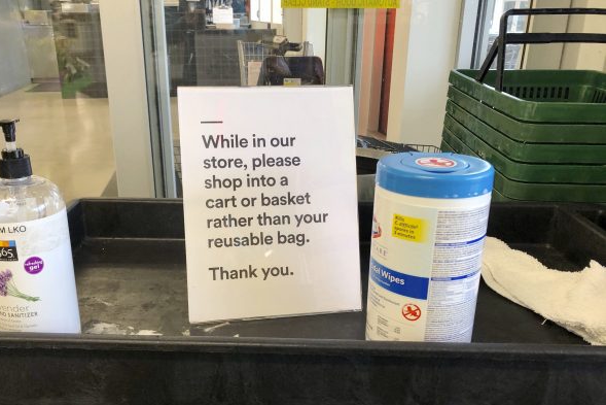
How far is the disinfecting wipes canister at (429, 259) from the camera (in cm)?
56.0
